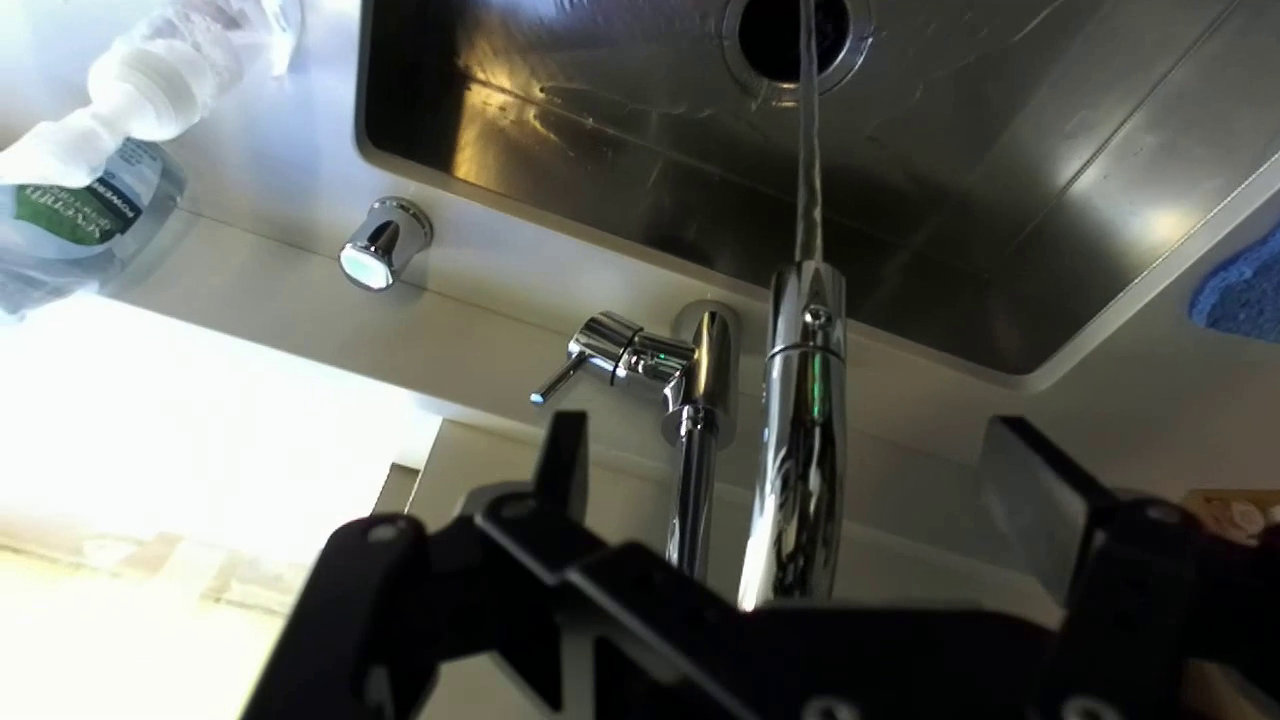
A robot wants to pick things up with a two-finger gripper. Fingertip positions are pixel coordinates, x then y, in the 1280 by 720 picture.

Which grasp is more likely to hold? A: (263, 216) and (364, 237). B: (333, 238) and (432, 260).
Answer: B

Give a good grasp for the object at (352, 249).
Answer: [[334, 244], [433, 249]]

